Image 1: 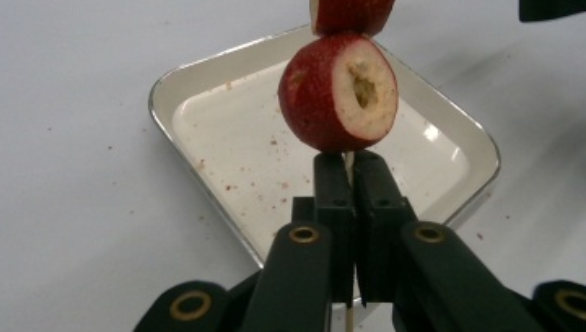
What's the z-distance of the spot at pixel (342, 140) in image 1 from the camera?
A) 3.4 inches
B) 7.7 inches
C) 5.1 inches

A

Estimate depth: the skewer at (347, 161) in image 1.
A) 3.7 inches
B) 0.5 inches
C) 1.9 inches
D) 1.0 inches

A

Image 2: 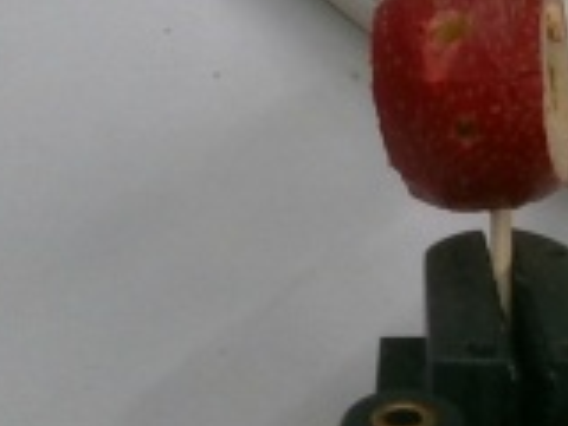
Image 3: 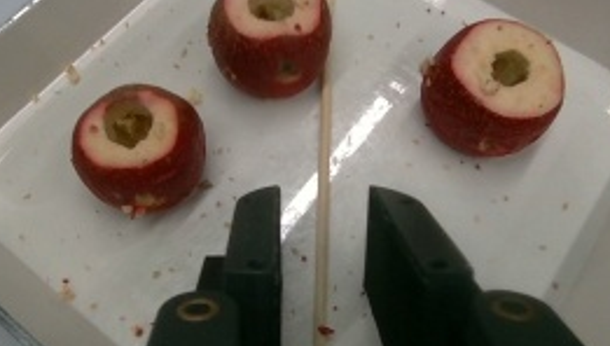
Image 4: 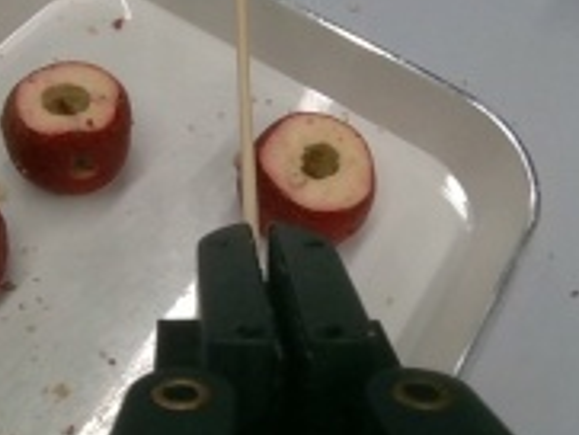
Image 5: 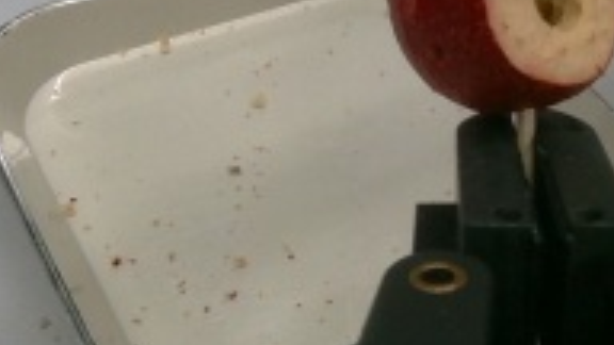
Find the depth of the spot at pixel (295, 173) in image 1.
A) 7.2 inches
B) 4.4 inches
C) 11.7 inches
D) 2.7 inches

A

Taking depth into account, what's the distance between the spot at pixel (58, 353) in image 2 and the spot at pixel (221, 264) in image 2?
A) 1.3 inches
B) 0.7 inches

A

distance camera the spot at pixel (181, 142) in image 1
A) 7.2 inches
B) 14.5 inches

A

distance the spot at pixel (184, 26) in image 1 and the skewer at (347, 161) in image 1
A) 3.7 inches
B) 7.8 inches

B

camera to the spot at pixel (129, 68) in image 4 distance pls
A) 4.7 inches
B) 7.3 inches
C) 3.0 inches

B

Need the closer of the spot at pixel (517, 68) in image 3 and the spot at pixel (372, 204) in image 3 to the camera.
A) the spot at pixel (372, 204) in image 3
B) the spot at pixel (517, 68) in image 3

A

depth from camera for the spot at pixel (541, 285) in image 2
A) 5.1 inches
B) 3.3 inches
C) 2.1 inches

B

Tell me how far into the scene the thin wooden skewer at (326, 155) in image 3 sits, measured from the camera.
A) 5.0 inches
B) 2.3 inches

A

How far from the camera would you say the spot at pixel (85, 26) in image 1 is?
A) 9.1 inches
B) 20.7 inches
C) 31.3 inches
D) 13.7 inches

A

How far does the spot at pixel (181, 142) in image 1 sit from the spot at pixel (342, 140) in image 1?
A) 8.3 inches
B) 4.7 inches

B

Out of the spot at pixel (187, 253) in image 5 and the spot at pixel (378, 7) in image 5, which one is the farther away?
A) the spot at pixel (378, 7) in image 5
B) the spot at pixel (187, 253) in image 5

A

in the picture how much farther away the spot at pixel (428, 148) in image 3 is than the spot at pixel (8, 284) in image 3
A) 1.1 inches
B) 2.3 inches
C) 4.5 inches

A

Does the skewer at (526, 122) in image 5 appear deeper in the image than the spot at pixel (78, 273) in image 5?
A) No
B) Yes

A

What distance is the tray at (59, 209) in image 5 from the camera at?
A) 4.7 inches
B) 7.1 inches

B

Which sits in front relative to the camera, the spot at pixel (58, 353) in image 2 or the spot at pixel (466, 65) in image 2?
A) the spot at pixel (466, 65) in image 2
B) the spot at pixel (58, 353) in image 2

A

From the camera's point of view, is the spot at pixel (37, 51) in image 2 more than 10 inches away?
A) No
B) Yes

A

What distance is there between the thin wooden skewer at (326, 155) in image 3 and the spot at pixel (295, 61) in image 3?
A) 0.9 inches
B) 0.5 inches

A

